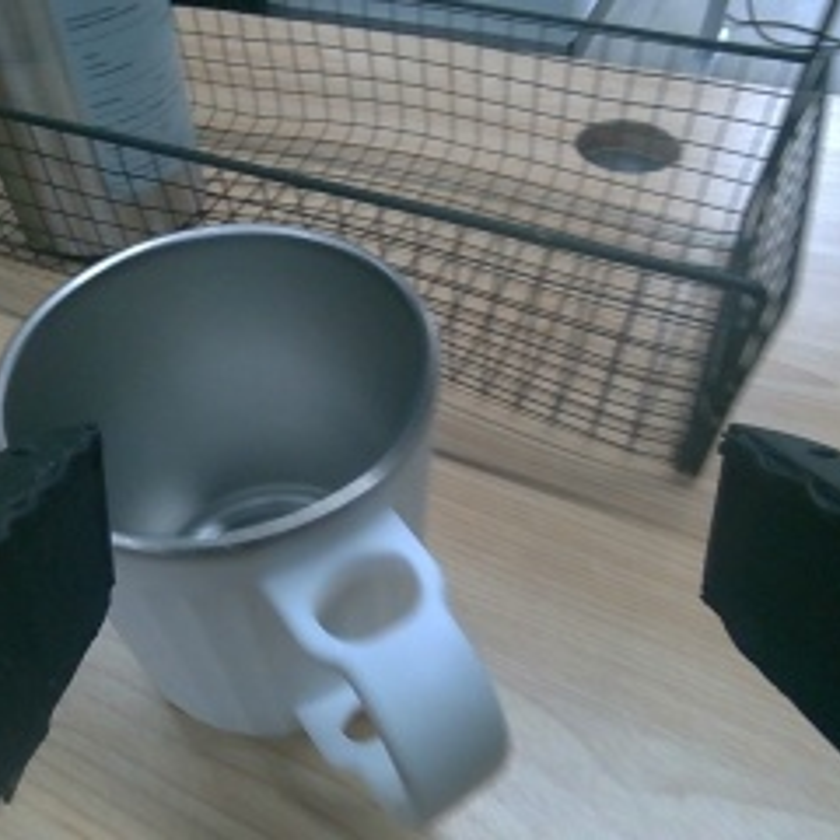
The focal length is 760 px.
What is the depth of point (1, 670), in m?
0.067
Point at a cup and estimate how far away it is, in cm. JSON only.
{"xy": [236, 344], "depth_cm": 19.5}
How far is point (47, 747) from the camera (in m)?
0.200
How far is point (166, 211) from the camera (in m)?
0.331
